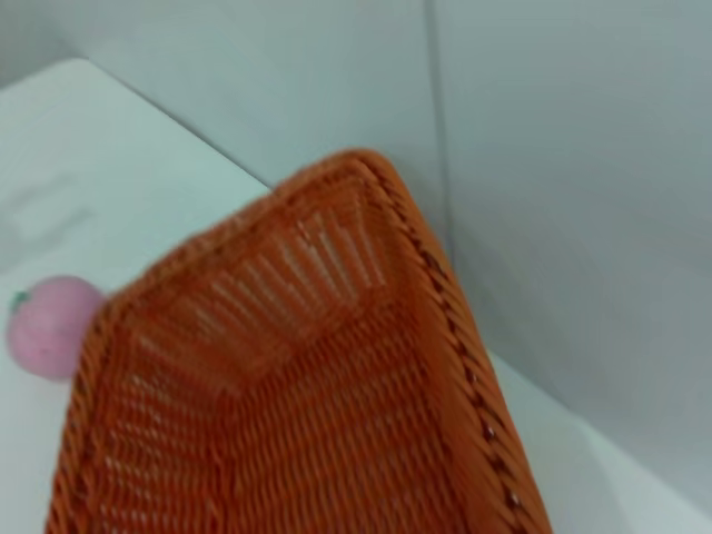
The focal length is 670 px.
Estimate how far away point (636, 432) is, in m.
0.381
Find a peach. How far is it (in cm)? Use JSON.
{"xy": [50, 326], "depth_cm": 43.3}
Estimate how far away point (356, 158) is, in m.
0.383
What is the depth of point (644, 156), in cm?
25.5
